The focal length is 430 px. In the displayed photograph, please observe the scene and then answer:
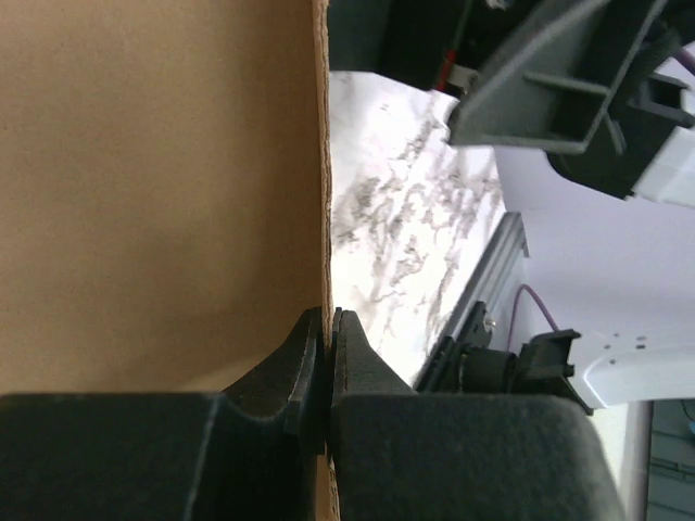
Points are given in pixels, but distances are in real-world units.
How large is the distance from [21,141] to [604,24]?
0.21 meters

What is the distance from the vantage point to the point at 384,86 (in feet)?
1.29

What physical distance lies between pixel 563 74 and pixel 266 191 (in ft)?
0.39

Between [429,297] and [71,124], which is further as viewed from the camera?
[429,297]

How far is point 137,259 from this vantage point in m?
0.14

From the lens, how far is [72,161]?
0.14 metres

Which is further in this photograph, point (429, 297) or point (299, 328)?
point (429, 297)

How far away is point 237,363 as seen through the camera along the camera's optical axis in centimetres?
15.7

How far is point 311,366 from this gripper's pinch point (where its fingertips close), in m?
0.06

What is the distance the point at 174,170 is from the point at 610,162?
0.790 ft

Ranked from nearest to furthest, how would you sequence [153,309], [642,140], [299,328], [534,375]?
[299,328] → [153,309] → [642,140] → [534,375]

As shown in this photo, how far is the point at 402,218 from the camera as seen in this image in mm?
424

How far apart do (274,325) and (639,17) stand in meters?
0.17

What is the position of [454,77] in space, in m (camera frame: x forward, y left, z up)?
(0.218, -0.053, 0.097)

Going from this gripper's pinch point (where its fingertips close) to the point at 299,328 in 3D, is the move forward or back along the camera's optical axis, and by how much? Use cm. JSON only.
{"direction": "back", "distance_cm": 2.8}

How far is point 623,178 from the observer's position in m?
0.26

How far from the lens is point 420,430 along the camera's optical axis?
0.03 meters

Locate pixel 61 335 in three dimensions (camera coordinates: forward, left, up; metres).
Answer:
(0.141, 0.097, -0.024)

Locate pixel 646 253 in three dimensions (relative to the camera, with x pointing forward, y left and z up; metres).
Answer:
(0.638, -0.448, 0.019)

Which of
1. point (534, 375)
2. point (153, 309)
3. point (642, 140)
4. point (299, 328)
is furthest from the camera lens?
point (534, 375)

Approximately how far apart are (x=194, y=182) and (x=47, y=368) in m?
0.08

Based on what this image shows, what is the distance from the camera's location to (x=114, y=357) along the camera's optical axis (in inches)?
5.79

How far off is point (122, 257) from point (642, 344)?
0.43 m

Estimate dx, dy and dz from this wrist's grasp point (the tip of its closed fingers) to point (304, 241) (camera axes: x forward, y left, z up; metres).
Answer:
(0.006, 0.010, 0.028)

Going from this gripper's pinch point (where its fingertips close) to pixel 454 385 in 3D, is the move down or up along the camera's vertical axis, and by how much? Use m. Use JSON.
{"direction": "down", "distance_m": 0.124}

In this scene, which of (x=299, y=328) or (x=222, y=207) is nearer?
(x=299, y=328)

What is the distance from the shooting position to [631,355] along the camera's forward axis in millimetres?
389
